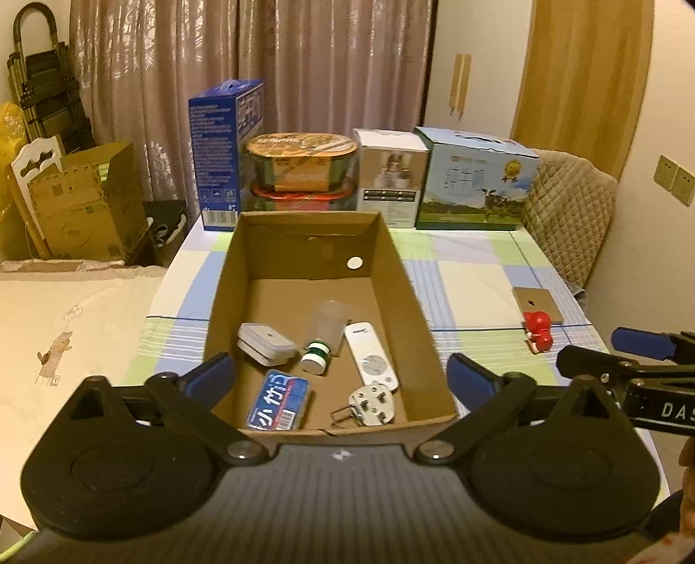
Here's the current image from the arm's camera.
Determine whether the table at (x=472, y=279) is positioned farther from the camera than the box at (x=406, y=301). Write 1 for yes and 0 for no.
=> 1
Determine whether the cardboard square at (x=537, y=303) is positioned farther from the camera than the spot at pixel (x=275, y=37). Write 1 for yes and 0 for no.
=> 0
Determine whether the spot at pixel (x=497, y=355) is positioned farther from the camera than the spot at pixel (x=225, y=7). Write 1 for yes and 0 for no.
=> 0
Determine whether the spot at pixel (x=524, y=337) is positioned farther from the camera than the spot at pixel (x=172, y=107). Write 1 for yes and 0 for no.
=> 0
how far away is the table at (x=472, y=279) from the cardboard square at (x=537, y=303)
=> about 5.3 inches
Less than 30 inches from the camera: is that where the spot at pixel (x=555, y=349) is? Write 1 for yes and 0 for no.
=> 1
Measure how far the spot at pixel (x=524, y=337) and the box at (x=406, y=301) are from each other.
=> about 10.2 inches
